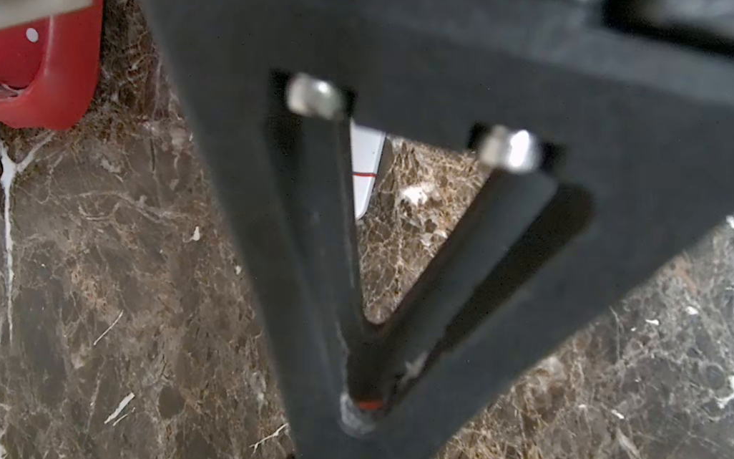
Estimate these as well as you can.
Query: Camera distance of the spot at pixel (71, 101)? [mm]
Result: 257mm.
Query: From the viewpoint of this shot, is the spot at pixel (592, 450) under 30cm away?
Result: Yep.
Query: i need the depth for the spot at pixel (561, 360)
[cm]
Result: 20.3cm.
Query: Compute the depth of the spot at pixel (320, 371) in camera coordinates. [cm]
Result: 7.4cm.
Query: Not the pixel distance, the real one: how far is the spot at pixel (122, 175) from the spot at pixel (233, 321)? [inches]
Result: 4.2in.
